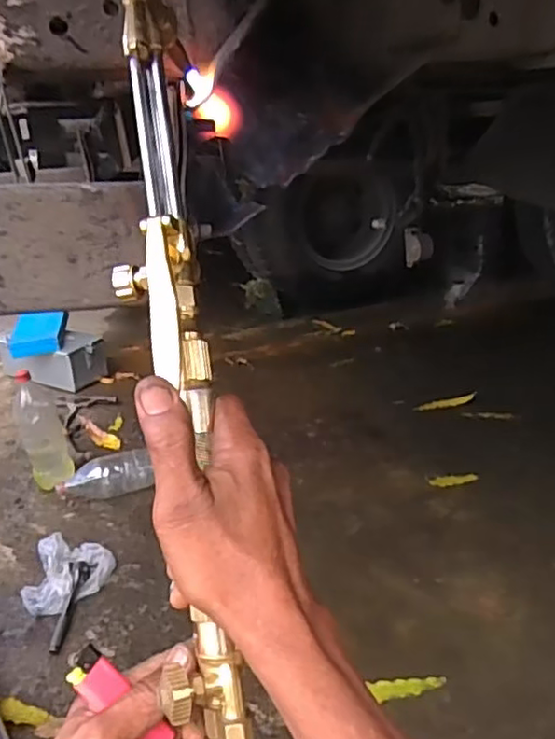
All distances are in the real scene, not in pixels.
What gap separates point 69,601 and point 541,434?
1216mm

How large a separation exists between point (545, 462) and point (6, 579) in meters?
1.229

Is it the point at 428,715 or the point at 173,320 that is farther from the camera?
the point at 428,715

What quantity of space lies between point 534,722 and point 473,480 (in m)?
0.600

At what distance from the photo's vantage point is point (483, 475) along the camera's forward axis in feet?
4.761

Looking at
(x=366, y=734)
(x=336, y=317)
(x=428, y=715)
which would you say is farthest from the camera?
(x=336, y=317)

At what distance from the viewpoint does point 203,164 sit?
547mm

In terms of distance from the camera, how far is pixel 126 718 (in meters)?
0.332

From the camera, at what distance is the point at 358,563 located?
3.938ft

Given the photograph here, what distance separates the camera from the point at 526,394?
70.96 inches

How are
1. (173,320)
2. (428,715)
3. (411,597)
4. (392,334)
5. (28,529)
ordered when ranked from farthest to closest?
(392,334) → (28,529) → (411,597) → (428,715) → (173,320)

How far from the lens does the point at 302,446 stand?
1.642 m

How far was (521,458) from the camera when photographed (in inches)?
61.20

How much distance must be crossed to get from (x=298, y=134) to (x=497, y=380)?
57.15 inches

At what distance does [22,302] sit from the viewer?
504 millimetres

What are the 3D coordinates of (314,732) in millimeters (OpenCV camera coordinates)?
(17, 161, 278)

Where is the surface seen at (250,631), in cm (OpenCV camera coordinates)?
(-1.3, 12.4, 29.7)

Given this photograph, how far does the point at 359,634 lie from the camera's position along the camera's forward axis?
101.1cm

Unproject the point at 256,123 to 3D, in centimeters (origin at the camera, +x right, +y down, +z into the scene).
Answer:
(-1.9, -21.2, 54.9)

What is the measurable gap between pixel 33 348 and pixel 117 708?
1.679 m

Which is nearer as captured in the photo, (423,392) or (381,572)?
(381,572)

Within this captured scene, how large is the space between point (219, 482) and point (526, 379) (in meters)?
1.727

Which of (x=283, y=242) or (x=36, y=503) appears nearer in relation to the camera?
(x=36, y=503)
